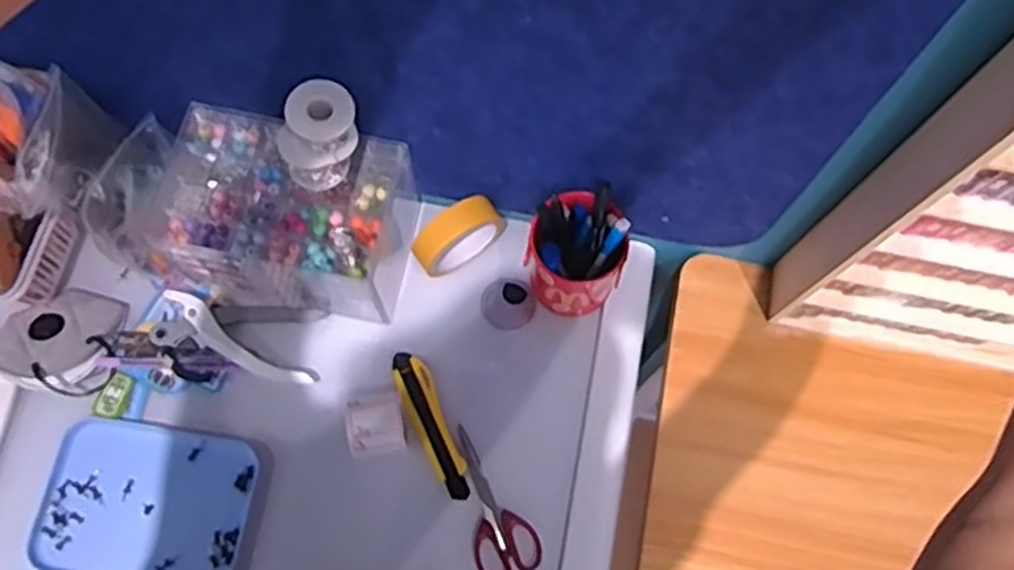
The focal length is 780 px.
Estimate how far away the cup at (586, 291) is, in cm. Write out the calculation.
Edges: (574, 190), (574, 317)
Physical size across the view ≈ 12.7 cm
Size in pixels = 317 - 190 = 127 px
Depth = focal length × physical size / size in pixels = 780 × 12.7 / 127 = 78.0 cm
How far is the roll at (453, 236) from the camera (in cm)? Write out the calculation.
Edges: (418, 262), (494, 205)
Physical size across the view ≈ 9.7 cm
Size in pixels = √((494 - 418)² + (262 - 205)²) = 95 px
Depth = focal length × physical size / size in pixels = 780 × 9.7 / 95 = 79.6 cm
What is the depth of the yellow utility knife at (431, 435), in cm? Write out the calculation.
Edges: (402, 352), (459, 500)
Physical size across the view ≈ 15.9 cm
Size in pixels = √((459 - 402)² + (500 - 352)²) = 159 px
Depth = focal length × physical size / size in pixels = 780 × 15.9 / 159 = 78.0 cm
